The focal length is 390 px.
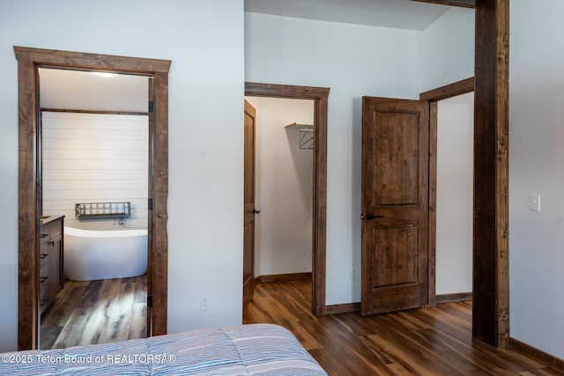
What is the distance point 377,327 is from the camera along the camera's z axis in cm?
337

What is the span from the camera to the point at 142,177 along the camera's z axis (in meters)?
6.10

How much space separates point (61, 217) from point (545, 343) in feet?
14.5

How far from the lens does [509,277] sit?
2.88 meters

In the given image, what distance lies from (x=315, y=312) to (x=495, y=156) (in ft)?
6.73

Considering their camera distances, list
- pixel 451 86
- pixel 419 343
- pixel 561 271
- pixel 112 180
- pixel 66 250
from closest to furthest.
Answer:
pixel 561 271, pixel 419 343, pixel 451 86, pixel 66 250, pixel 112 180

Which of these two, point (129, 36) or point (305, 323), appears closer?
point (129, 36)

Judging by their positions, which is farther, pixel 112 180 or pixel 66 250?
pixel 112 180

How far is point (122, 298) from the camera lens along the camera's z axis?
13.5 ft

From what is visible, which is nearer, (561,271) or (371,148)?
(561,271)

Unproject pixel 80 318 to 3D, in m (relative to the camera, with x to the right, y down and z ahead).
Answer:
(-1.79, 1.16, 3.48)

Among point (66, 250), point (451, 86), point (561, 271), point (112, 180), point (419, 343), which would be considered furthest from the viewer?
point (112, 180)

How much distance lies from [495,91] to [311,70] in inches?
62.2

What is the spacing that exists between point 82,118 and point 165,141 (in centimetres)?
379

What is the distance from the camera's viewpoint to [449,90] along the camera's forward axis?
360cm

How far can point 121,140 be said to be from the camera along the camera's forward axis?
5.99 m

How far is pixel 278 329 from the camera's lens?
160 cm

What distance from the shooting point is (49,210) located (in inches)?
227

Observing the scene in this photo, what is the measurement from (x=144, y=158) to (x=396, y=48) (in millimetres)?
4042

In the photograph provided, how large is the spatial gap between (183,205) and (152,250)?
38cm

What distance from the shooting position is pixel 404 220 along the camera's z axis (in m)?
3.79

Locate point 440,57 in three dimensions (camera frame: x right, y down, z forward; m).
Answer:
(1.52, -1.25, 3.76)

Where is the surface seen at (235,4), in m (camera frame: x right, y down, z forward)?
(-0.34, -1.36, 2.90)
